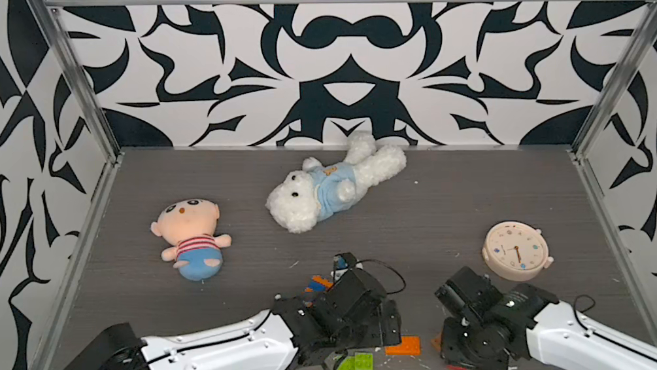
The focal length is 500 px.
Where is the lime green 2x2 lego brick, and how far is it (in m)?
(362, 361), 0.868 m
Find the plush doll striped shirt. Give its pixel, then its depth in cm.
(192, 223), 99.0 cm
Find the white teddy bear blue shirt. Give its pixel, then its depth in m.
(306, 196), 1.024 m
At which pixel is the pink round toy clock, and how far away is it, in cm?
(511, 247), 102.4 cm
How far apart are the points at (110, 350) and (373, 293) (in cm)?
32.5
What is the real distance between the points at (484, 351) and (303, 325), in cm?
26.7
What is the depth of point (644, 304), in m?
1.024
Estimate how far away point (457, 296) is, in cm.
68.9
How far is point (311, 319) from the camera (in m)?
0.624
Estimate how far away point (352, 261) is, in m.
0.788
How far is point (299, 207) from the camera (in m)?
1.020
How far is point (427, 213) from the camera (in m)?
1.111
